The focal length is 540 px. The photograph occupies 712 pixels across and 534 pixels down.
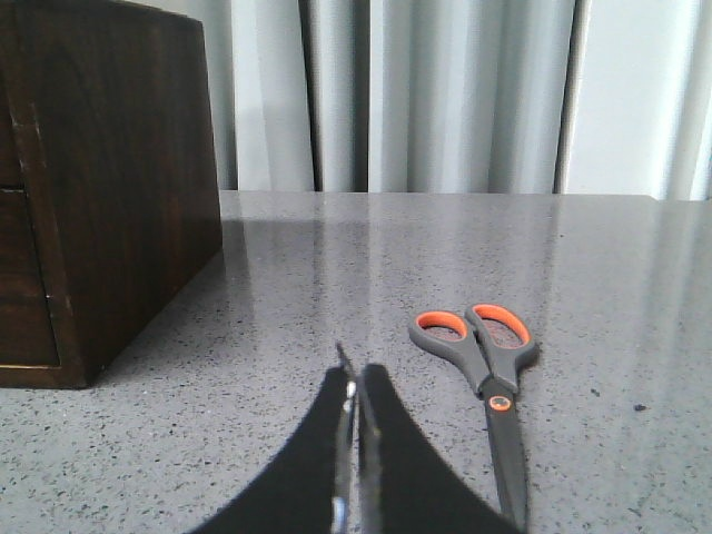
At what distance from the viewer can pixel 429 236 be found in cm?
57.6

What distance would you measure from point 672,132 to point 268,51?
1.680 feet

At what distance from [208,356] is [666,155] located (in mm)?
625

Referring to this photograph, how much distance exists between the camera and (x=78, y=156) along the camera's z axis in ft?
0.95

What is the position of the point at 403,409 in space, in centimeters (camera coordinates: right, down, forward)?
(0.7, 2.7, 9.4)

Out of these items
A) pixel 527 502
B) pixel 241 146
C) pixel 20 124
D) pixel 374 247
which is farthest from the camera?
pixel 241 146

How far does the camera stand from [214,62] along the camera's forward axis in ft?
2.40

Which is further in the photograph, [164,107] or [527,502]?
[164,107]

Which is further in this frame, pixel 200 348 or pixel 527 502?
pixel 200 348

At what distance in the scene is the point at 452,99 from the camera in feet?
2.37

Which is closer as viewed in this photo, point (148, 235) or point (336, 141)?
point (148, 235)

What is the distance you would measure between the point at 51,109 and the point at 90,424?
0.521 feet

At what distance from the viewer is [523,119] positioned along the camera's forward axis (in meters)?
0.74

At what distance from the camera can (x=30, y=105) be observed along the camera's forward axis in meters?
0.26

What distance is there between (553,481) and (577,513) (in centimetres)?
1.9

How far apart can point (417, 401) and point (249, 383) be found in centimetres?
9.7

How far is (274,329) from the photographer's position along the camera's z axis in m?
0.38

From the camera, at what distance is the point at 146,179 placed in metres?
0.37

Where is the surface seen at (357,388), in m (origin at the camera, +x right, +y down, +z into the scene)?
(0.000, 0.025, 0.102)

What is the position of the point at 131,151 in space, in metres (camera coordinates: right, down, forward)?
(-0.145, -0.065, 0.347)

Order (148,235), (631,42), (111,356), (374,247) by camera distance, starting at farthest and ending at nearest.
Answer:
(631,42)
(374,247)
(148,235)
(111,356)

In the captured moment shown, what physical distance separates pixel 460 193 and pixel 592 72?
0.22 meters

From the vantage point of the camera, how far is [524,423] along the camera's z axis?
28.0 cm
